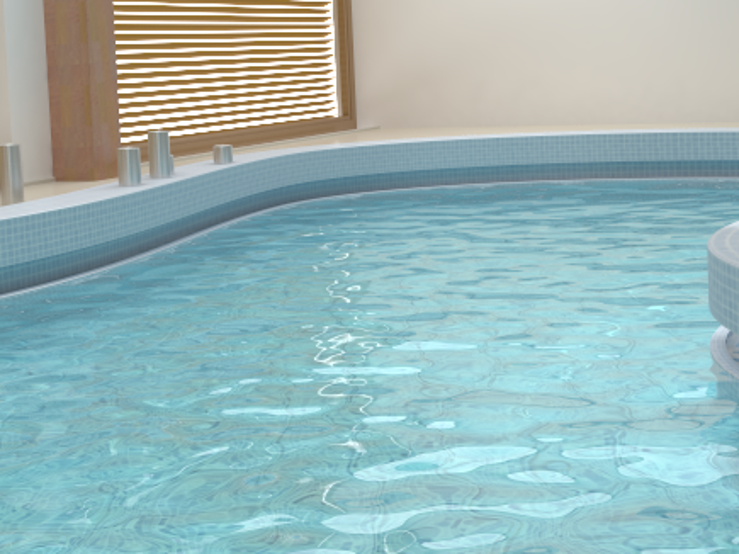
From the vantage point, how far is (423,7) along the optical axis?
13.5 meters

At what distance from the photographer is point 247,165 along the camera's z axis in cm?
924

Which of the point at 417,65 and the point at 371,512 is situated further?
the point at 417,65

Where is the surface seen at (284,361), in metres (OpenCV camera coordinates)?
(-0.27, 0.27, 4.97)

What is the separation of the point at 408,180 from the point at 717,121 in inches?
133

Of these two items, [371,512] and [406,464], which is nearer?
[371,512]

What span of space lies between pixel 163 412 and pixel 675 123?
30.1 ft

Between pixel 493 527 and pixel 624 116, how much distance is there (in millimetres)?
10166

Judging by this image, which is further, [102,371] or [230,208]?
[230,208]

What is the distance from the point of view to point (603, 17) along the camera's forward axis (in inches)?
507

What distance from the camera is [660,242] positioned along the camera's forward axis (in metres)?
7.30

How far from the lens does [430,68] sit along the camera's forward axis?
44.7 feet

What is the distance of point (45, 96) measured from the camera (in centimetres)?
933

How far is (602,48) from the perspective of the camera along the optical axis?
12.9 metres

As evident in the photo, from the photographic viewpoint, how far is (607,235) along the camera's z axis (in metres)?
7.65

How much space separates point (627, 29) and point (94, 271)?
22.7 ft

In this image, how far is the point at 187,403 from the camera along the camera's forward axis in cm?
445

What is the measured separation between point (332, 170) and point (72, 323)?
451cm

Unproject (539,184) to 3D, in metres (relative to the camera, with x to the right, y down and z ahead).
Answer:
(1.19, -0.65, 10.55)

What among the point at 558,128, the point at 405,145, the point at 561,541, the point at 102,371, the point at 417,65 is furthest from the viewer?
the point at 417,65

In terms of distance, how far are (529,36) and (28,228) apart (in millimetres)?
7345

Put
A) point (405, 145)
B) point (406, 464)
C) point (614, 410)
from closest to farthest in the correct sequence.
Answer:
point (406, 464) → point (614, 410) → point (405, 145)

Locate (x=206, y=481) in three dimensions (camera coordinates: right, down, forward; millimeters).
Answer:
(-377, 475, 3641)
